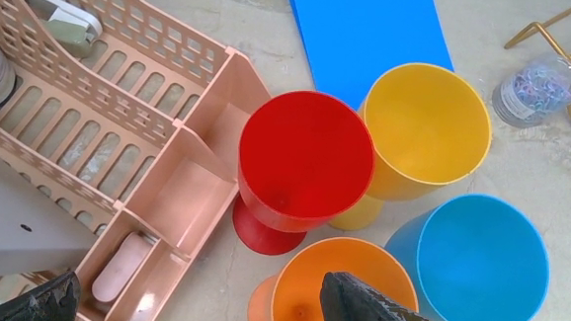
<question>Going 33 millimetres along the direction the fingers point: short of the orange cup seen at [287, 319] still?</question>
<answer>yes</answer>
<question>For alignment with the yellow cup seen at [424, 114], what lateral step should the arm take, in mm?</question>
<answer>150 millimetres to the right</answer>
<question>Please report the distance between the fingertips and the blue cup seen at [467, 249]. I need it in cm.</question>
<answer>23.3 centimetres</answer>
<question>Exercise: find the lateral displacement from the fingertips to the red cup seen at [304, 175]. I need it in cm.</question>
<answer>6.4 centimetres to the right</answer>
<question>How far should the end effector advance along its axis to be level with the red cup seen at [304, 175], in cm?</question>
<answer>15.7 centimetres</answer>
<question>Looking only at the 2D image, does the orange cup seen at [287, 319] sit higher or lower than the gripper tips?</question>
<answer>lower</answer>
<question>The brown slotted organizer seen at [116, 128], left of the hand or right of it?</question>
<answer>left</answer>
